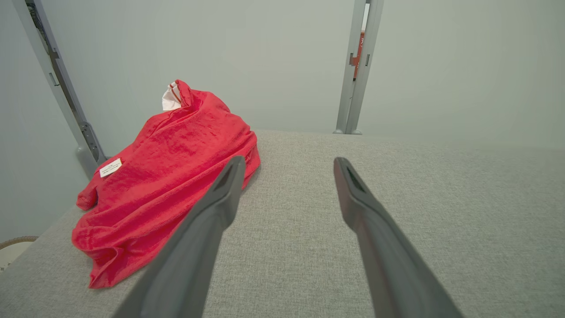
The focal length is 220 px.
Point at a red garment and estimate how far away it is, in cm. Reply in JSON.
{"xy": [191, 138], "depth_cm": 29.3}
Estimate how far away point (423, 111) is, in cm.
73.2
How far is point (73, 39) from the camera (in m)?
0.67
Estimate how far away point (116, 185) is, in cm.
26.0
